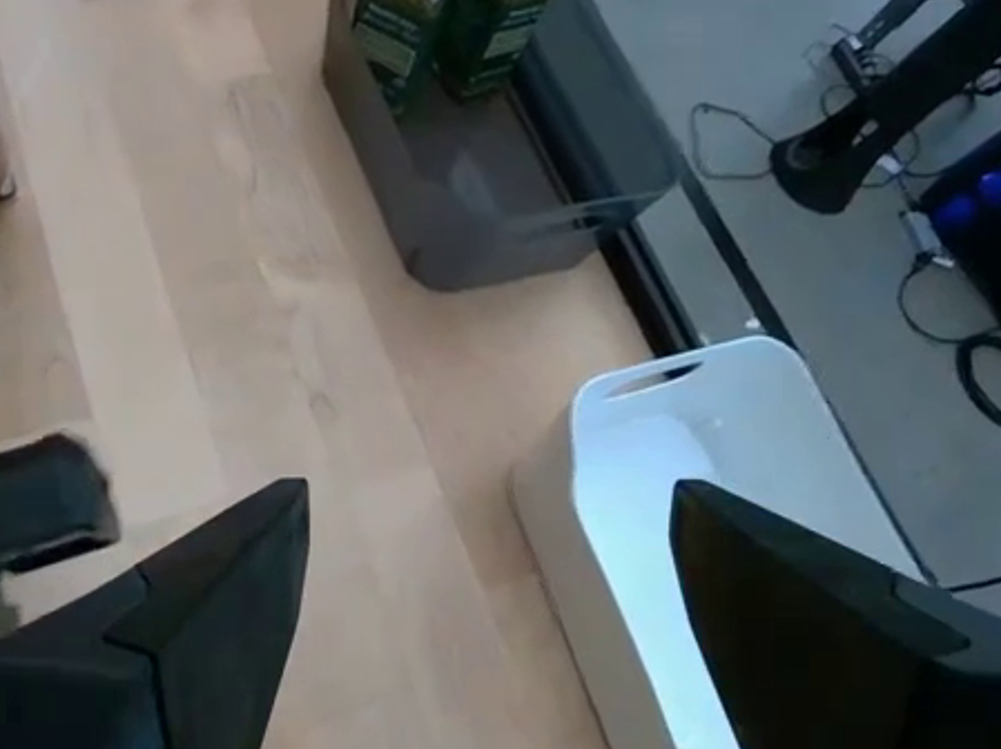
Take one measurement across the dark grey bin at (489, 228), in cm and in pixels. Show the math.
Real span ≈ 15.3 cm
Edge pixels: (359, 162), (608, 54)
Apparent span = √((608 - 359)² + (162 - 54)²) = 271 px
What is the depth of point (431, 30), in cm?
37.9
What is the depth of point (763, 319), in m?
1.695
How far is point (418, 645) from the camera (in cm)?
31.3
